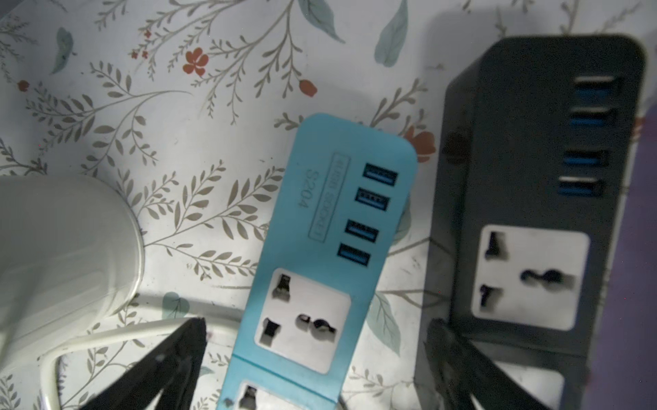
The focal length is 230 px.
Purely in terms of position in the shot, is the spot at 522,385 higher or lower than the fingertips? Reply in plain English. The spot at 522,385 is lower in the shot.
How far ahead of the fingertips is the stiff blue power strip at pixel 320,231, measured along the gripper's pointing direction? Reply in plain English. The axial distance from the jaws to the stiff blue power strip at pixel 320,231 is 1.4 centimetres.
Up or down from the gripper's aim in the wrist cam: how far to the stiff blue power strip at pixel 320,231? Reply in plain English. According to the wrist camera, the stiff blue power strip at pixel 320,231 sits relative to the claw's center line at 3.7 centimetres up.
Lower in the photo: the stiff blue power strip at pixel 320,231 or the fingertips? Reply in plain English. The fingertips are lower in the photo.
